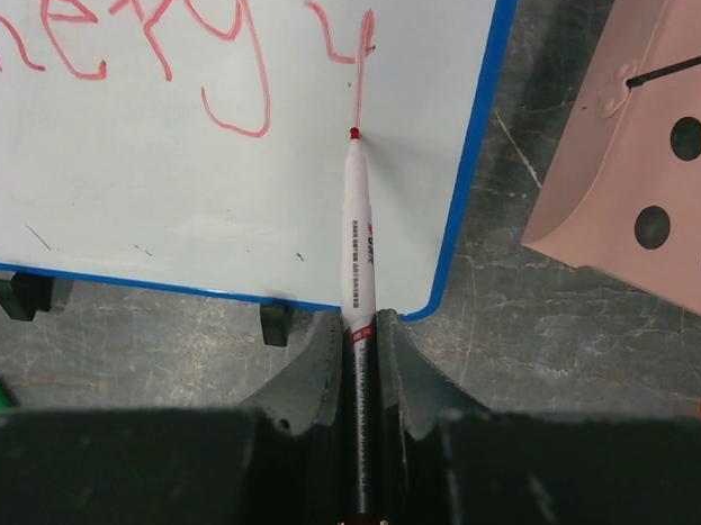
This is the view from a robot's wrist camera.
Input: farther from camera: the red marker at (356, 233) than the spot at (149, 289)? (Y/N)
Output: N.
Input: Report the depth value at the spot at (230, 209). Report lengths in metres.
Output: 0.220 metres.
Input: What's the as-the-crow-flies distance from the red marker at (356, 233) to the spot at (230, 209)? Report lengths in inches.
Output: 3.4 inches.
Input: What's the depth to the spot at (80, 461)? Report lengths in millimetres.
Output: 33 millimetres.
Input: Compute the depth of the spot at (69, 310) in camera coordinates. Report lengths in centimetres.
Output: 30.4 centimetres.
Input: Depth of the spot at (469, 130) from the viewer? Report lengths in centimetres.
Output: 16.7 centimetres.
